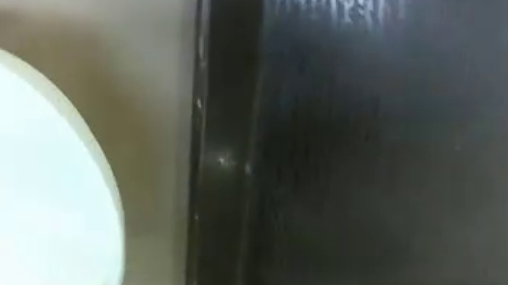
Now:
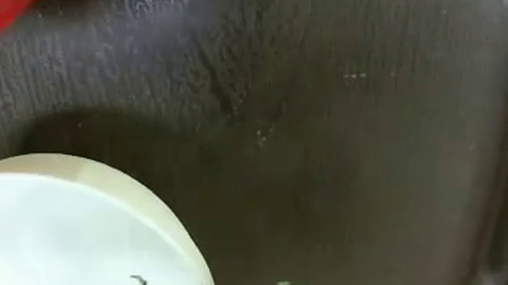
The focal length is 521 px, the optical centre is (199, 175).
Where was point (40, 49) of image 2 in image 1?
out of view
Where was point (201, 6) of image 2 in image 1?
out of view
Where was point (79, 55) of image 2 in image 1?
out of view
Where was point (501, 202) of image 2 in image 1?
out of view
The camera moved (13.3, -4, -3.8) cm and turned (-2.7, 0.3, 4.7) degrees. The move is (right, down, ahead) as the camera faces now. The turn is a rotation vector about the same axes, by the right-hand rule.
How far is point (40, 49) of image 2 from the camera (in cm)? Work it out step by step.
In image 1: out of view, so can't triangulate
Depth ≈ 17.0 cm
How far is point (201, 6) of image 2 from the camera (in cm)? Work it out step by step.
In image 1: out of view, so can't triangulate
Depth ≈ 16.3 cm
